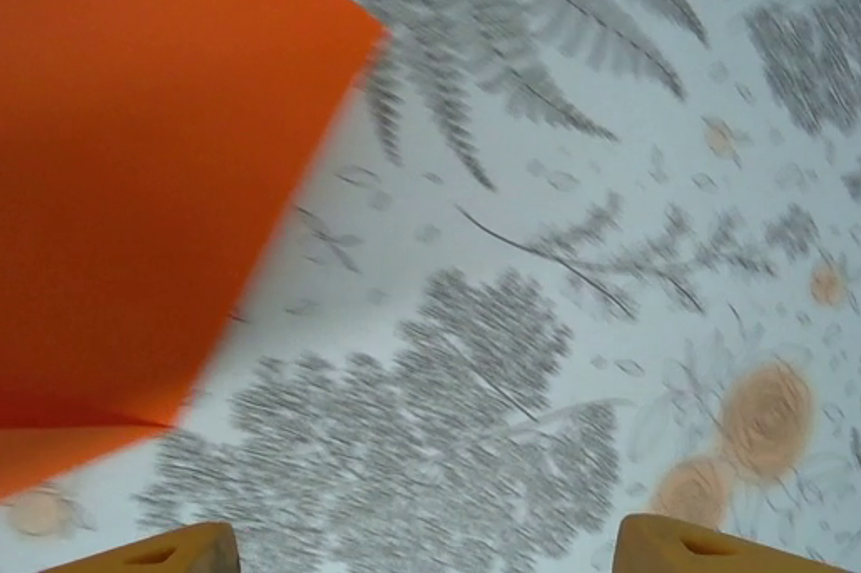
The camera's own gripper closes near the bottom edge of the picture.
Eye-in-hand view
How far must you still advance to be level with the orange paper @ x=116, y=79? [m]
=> I'd say 0.085 m.
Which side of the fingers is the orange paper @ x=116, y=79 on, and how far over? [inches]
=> About 2.7 in left.
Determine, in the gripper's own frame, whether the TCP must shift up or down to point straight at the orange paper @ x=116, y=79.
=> It's up.
